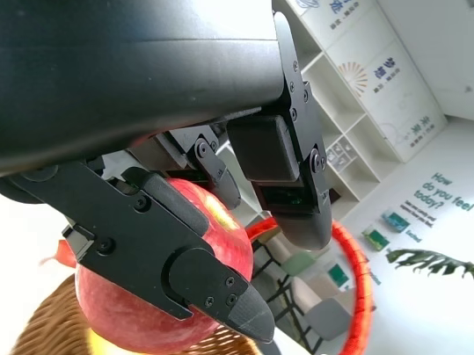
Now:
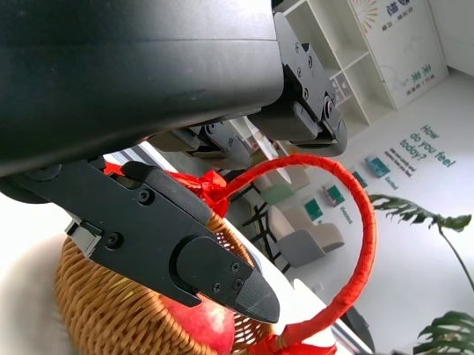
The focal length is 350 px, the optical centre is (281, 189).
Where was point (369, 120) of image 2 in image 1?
[379, 177]
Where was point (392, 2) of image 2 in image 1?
[379, 66]
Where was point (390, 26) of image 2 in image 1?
[382, 88]
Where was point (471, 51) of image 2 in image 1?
[465, 97]
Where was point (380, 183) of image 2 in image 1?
[401, 237]
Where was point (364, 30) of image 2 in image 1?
[357, 95]
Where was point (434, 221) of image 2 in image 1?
[467, 270]
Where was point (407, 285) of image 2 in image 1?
[453, 345]
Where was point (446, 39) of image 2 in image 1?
[437, 91]
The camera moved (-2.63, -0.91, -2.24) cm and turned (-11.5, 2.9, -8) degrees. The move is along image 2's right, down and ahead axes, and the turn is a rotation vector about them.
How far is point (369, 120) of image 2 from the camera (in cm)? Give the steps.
In image 1: (379, 177)
Lens distortion: small
Corrected for the turn = (379, 177) rotated by (11.5, -2.9, 8) degrees = (368, 119)
Shift in x = 368 - 369 = -1 px, too small to triangulate
Depth ≈ 409.4 cm
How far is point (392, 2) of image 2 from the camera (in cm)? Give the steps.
In image 1: (379, 66)
Lens distortion: small
Corrected for the turn = (379, 66) rotated by (11.5, -2.9, 8) degrees = (391, -2)
Shift in y = -2 - 2 = -4 px, too small to triangulate
Depth ≈ 339.8 cm
